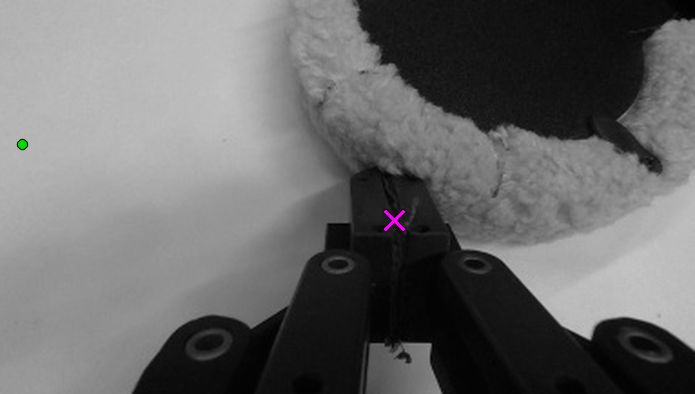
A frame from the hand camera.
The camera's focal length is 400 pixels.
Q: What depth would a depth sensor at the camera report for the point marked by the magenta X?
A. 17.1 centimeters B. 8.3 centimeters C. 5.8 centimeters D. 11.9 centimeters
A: B
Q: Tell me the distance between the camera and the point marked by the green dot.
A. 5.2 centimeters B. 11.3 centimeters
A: B
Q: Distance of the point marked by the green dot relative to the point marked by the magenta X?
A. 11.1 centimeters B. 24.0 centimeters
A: A
